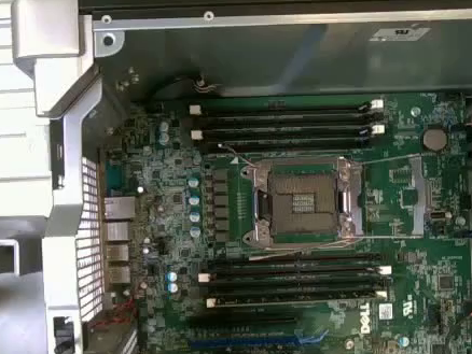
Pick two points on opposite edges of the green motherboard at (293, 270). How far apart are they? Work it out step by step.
Physical size ≈ 29.5 cm
Edges: (126, 274), (470, 266)
Size in pixels = √((470 − 126)² + (274 − 266)²) = 344 px
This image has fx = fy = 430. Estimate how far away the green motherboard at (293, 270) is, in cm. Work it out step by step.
Distance from the camera = focal length × physical size / size in pixels = 430 × 29.5 / 344 = 36.9 cm
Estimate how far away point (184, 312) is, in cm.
35.9
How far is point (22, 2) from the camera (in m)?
0.208
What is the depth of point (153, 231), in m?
0.359
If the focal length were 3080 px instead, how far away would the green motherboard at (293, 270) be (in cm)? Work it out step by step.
Distance from the camera = focal length × physical size / size in pixels = 3080 × 29.5 / 344 = 264.1 cm
